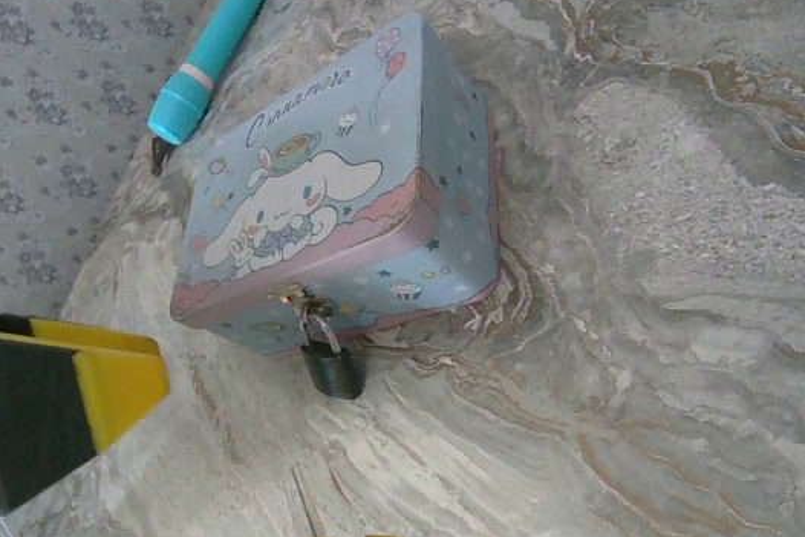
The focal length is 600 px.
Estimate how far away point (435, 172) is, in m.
0.254
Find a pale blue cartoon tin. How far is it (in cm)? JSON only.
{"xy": [352, 192], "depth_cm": 26.9}
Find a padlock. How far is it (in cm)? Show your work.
Position in the image: (332, 369)
Edges: (304, 313), (347, 398)
Apparent size = sqrt((347 - 304)**2 + (398 - 313)**2) = 95 px
Real size ~ 5.2 cm
Distance = focal length * real size / apparent size = 600 * 5.2 / 95 = 32.8 cm
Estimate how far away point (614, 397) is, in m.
0.235
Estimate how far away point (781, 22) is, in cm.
24.3
